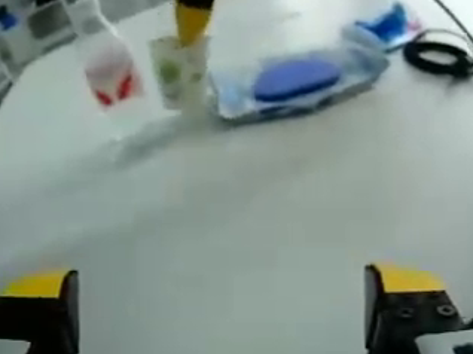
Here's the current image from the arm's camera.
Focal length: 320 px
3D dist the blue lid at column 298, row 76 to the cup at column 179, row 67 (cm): 15
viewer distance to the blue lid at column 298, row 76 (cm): 38
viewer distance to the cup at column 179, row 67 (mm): 330
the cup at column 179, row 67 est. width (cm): 6
